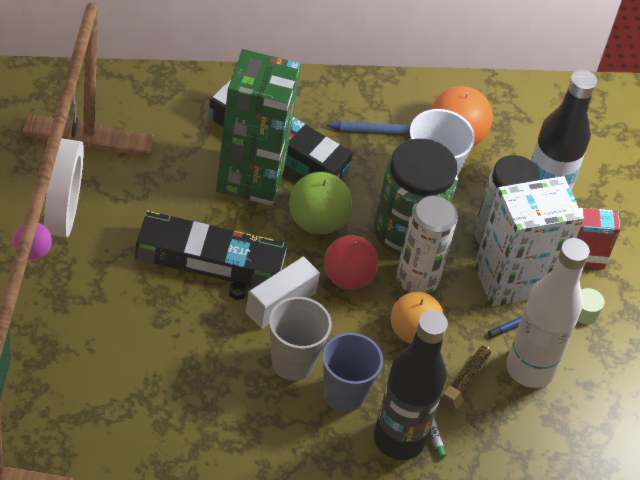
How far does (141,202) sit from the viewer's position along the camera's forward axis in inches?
87.88

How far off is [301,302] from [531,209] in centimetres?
28.5

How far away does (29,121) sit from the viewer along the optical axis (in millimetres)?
2273

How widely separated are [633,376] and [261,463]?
1.519ft

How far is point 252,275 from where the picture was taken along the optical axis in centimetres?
215.7

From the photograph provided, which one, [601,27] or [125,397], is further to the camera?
[601,27]

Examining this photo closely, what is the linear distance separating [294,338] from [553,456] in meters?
0.326

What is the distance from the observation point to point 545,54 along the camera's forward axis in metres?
2.698

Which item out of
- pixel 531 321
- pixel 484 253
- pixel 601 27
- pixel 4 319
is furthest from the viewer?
pixel 601 27

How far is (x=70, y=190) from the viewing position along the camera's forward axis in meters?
1.985

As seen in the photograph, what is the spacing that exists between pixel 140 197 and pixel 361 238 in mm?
282

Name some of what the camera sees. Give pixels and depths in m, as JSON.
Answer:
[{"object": "can", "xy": [426, 244], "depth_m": 2.112}, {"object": "nut", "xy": [236, 294], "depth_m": 2.153}]

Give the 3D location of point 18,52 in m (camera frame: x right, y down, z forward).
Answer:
(-0.431, -0.268, 2.616)

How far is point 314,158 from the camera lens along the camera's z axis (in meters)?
2.257

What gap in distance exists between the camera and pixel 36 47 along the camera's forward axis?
2610mm

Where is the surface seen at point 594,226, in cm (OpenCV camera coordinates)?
(32.8, -1.6, 218.7)

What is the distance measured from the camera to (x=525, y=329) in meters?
2.069

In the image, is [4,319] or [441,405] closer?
[4,319]
